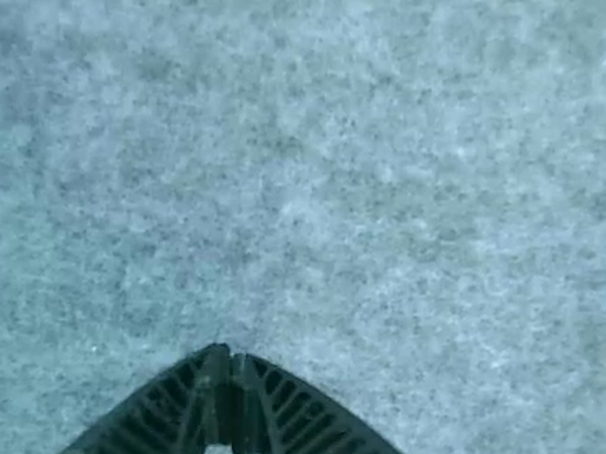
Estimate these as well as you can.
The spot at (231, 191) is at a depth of 13.6 cm.
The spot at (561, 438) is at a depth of 13.4 cm.
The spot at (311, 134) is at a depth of 13.8 cm.
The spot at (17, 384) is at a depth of 13.1 cm.
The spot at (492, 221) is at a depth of 13.7 cm.
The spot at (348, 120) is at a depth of 13.8 cm.
